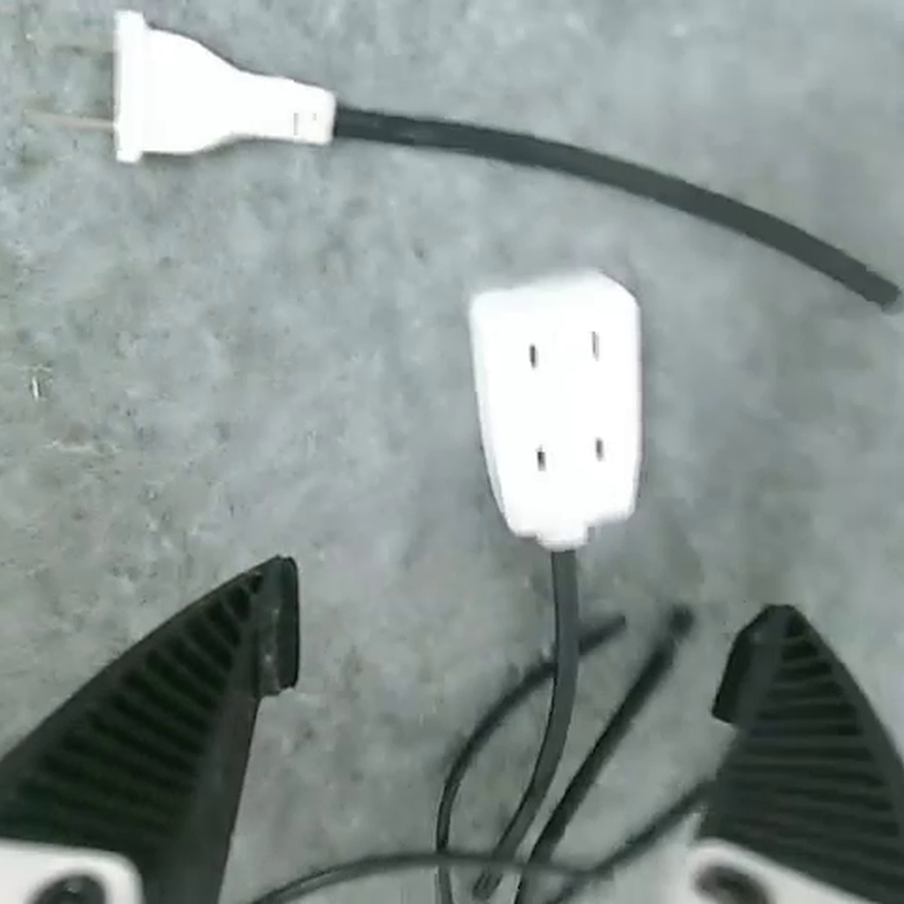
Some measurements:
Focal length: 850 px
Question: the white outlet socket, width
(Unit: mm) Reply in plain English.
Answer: About 36 millimeters.

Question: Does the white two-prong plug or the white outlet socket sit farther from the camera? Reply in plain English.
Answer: The white outlet socket is more distant.

